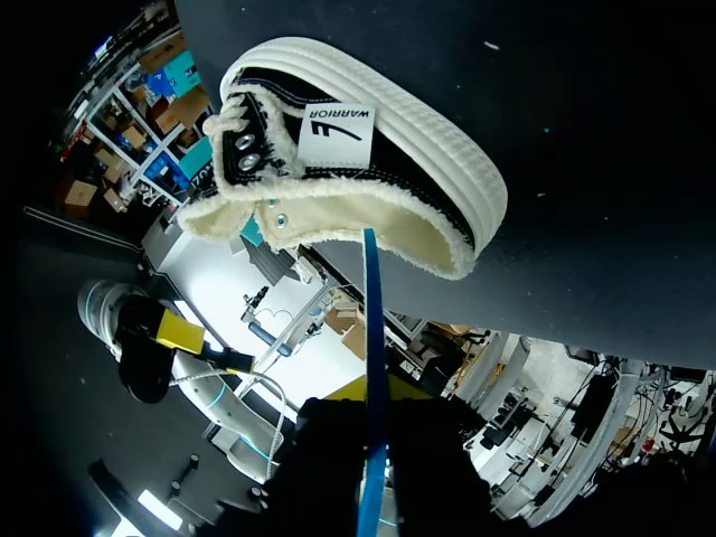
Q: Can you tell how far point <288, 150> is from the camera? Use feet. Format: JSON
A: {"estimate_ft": 0.3}
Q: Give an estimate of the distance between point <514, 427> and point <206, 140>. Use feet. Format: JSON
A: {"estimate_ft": 14.5}
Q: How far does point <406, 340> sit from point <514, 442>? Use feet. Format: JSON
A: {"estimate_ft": 11.1}
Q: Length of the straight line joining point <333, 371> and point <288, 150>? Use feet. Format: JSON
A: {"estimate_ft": 11.2}
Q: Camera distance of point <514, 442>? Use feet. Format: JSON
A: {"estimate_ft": 9.1}
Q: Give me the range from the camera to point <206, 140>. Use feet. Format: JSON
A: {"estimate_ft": 1.2}
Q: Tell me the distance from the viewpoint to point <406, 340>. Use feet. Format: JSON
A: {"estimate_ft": 4.8}
